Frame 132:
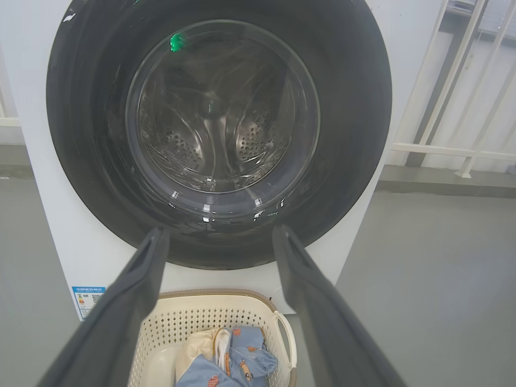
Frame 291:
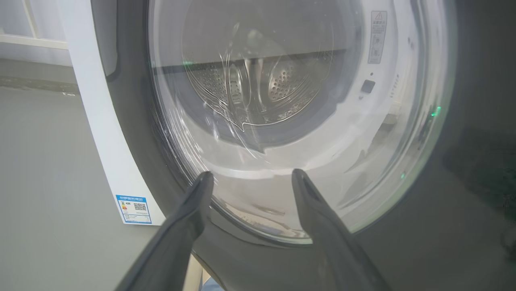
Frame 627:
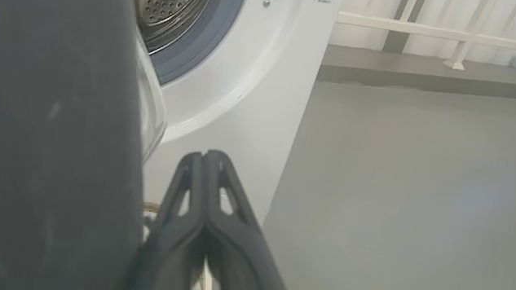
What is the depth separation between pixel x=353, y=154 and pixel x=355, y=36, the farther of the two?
Looks like 482 millimeters.
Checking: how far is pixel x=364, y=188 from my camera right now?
Looks like 918 millimeters.
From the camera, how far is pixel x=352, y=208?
857 millimeters.
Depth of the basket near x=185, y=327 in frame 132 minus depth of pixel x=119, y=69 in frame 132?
About 233 millimeters further away.
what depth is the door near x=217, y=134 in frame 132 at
The camera is 458 millimeters from the door near x=217, y=134 in frame 132.
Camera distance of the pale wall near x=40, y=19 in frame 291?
Estimated at 858 millimeters.
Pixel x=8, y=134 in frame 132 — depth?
It's about 1044 millimeters away.
